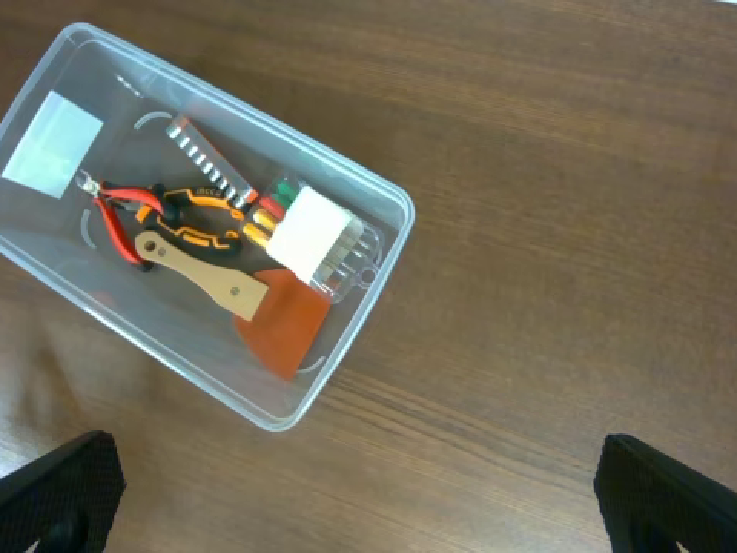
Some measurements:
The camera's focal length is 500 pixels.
Determine the left-right offset of the tan tool handle from the fingertips. Roughly is fine. Write numbers in words.
left eleven centimetres
what's the forward distance to the tan tool handle from the fingertips along the gripper's pointing direction
Roughly is fine. Write numbers in words.
thirty-one centimetres
